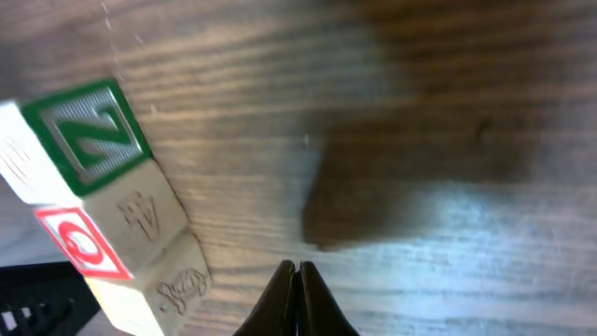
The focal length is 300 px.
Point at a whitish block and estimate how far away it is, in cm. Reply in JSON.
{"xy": [113, 230], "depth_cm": 9.5}
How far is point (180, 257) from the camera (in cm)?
11.8
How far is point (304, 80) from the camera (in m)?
0.077
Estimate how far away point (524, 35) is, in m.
0.058
